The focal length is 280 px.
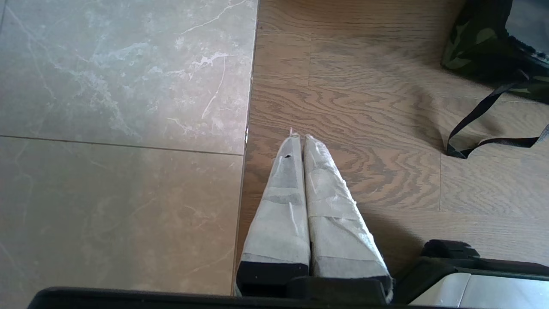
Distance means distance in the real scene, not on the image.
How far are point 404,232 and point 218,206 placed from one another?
40.0 centimetres

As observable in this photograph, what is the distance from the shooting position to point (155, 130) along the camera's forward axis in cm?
61.8

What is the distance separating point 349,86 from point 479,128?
30.0 cm

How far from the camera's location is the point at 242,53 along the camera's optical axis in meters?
0.637

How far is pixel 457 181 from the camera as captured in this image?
60.5 centimetres

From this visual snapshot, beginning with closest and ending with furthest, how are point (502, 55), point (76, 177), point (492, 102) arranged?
1. point (502, 55)
2. point (492, 102)
3. point (76, 177)

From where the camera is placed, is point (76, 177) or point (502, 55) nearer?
point (502, 55)

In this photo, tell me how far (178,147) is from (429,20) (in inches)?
25.00

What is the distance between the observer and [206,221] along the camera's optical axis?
59.6 cm

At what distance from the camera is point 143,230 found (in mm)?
598

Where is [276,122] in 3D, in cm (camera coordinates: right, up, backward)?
(0.7, 8.0, -62.0)

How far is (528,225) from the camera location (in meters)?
0.595

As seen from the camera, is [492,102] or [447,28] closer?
[492,102]

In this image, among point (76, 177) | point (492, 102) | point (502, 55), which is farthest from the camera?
point (76, 177)

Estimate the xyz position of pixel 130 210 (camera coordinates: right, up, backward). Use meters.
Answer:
(-0.306, -0.110, -0.603)

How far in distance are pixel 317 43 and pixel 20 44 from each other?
0.678 metres

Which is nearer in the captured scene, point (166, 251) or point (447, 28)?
point (166, 251)

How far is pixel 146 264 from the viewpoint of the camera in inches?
23.25

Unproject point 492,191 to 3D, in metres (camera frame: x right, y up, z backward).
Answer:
(0.471, -0.069, -0.602)

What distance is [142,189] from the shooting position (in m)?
0.606

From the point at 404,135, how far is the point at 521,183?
0.882ft

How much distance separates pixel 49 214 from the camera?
2.015 ft

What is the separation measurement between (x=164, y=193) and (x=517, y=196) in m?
0.759
